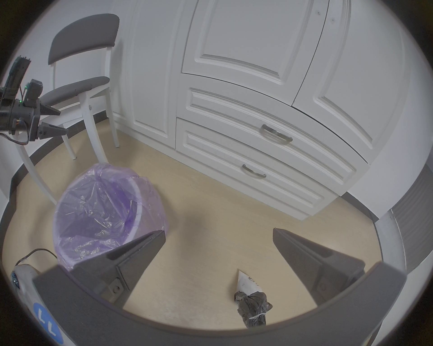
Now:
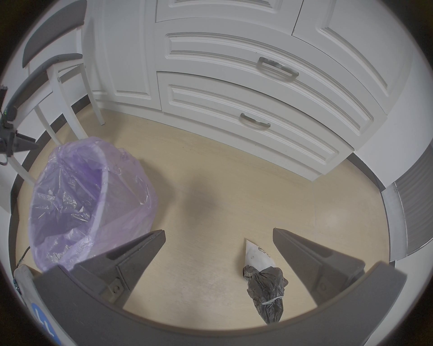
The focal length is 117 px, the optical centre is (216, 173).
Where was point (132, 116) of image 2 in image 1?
[146, 146]
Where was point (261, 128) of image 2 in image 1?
[258, 177]
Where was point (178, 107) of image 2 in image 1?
[190, 150]
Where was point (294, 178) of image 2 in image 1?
[285, 218]
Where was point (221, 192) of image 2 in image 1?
[220, 228]
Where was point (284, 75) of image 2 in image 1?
[281, 139]
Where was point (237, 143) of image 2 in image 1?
[237, 186]
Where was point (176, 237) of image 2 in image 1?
[179, 263]
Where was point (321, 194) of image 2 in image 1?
[309, 232]
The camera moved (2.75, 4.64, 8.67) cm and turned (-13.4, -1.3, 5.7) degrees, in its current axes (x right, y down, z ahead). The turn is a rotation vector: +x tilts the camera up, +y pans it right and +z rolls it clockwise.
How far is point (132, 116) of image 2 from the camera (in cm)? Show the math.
Match in image 1: (146, 146)
Lens distortion: too large to triangulate
Depth by eye ≈ 55.1 cm
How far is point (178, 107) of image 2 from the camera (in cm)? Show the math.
Match in image 1: (190, 150)
Lens distortion: too large to triangulate
Depth by eye ≈ 42.8 cm
